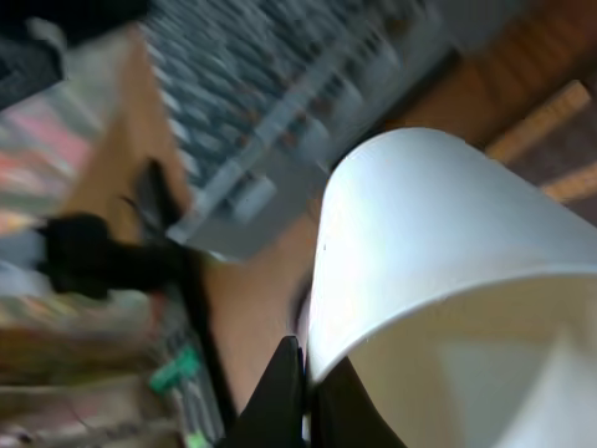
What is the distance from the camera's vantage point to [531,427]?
11.3cm

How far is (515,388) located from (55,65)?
197 mm

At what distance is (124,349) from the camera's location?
1812mm

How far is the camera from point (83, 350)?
1.697 m

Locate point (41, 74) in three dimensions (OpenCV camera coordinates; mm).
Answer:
(-99, -58, 154)

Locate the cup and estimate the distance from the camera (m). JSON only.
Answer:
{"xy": [468, 274], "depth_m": 0.067}

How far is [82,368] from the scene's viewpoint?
1.620m

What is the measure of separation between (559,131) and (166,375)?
466mm

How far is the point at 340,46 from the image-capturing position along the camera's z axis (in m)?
0.282

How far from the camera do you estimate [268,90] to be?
47.2 centimetres

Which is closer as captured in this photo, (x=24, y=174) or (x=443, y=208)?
(x=443, y=208)

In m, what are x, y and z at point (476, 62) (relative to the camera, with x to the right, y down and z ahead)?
(0.142, -0.129, 0.318)

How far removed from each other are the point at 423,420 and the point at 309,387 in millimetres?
66

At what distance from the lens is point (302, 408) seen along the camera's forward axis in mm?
71

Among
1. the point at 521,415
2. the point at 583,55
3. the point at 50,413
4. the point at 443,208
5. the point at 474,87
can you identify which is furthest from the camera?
the point at 50,413

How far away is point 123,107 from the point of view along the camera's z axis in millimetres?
782

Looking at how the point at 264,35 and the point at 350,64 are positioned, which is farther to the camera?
the point at 264,35

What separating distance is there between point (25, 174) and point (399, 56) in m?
1.052
